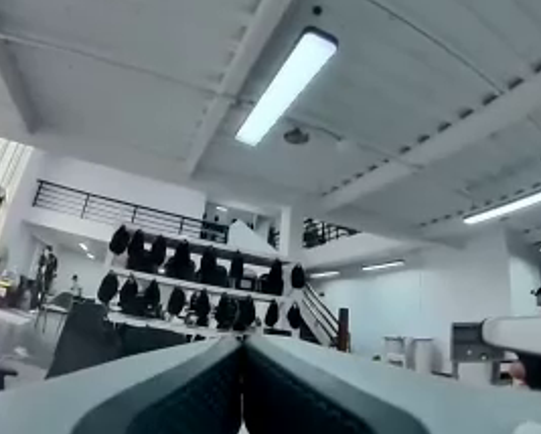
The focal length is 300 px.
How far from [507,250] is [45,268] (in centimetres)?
841.4

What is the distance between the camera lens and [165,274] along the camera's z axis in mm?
2822

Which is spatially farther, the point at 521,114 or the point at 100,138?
the point at 100,138

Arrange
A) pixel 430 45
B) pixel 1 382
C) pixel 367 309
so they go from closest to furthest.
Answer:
pixel 1 382 → pixel 430 45 → pixel 367 309

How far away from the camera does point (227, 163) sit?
3535 millimetres

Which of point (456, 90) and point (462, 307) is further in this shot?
point (462, 307)

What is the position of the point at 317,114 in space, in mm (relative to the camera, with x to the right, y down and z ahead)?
(414, -885, 2557)

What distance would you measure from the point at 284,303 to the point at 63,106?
308.9 cm

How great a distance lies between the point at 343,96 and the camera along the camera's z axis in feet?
7.59

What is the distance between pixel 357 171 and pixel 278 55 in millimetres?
1872

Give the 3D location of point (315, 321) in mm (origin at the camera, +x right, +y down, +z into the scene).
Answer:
(1031, 2400, 6919)

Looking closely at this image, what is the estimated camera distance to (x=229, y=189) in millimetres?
3815

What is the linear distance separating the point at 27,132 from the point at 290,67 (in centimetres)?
309.7

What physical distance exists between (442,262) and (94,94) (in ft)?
20.36

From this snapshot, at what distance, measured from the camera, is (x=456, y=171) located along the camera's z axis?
3.23 metres

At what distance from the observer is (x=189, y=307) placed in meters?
2.81

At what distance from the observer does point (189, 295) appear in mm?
2888

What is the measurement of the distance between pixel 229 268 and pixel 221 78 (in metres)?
1.83

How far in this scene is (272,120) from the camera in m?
2.10

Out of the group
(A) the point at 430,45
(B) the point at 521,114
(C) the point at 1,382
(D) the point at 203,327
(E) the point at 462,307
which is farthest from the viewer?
(E) the point at 462,307

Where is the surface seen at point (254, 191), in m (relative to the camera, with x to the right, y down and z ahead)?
(-0.209, -0.328, 3.944)

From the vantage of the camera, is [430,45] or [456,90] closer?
[430,45]

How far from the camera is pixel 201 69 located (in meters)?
2.12
